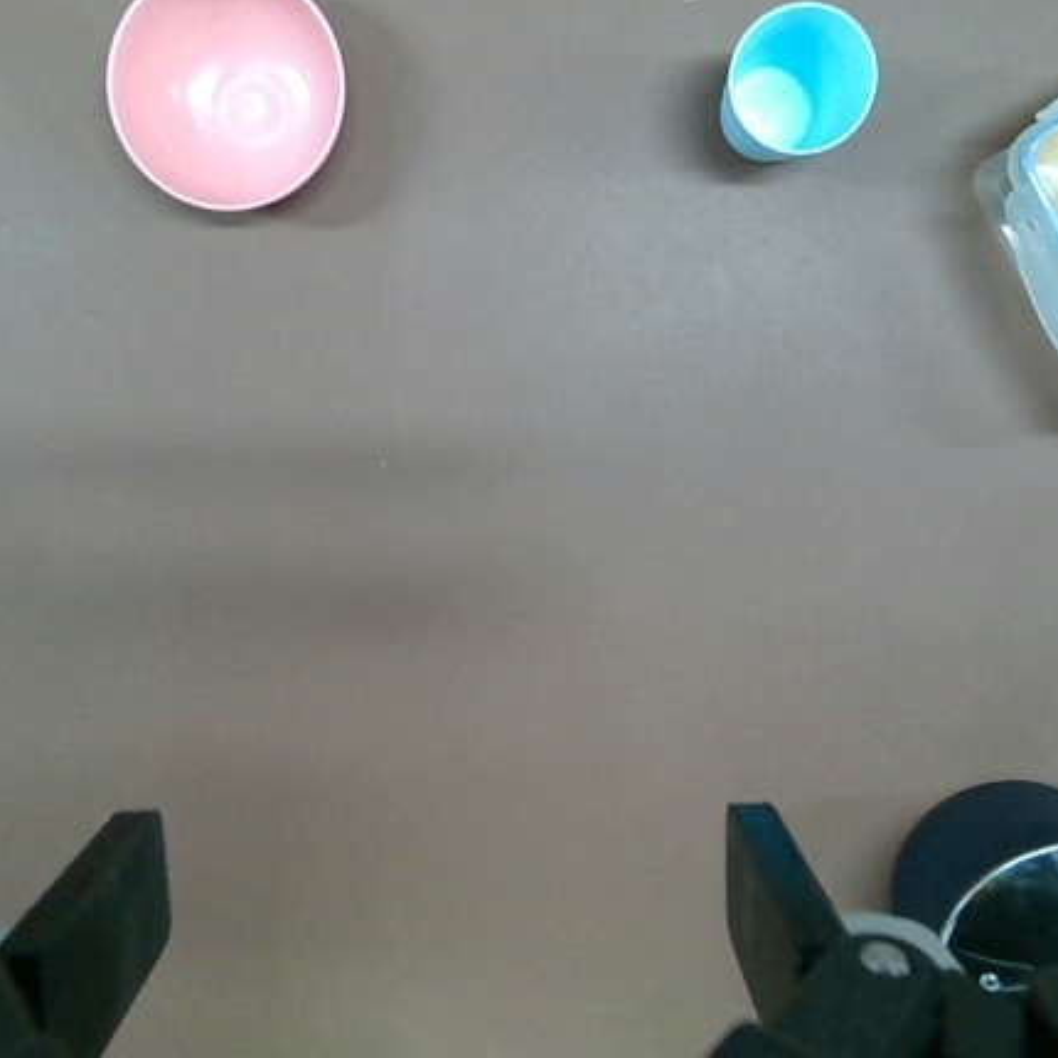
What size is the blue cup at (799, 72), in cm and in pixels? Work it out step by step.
Actual size ≈ 8.7 cm
Edge pixels: (799, 3), (799, 156)
Size in the image = 156 - 3 = 153 px
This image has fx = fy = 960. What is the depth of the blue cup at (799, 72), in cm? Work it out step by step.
Depth = focal length × actual size / size in the image = 960 × 8.7 / 153 = 54.6 cm
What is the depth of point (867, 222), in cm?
57.5
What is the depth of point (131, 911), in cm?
13.6
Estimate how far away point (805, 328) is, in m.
0.585
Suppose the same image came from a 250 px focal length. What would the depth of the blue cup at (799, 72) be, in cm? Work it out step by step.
Depth = focal length × actual size / size in the image = 250 × 8.7 / 153 = 14.2 cm
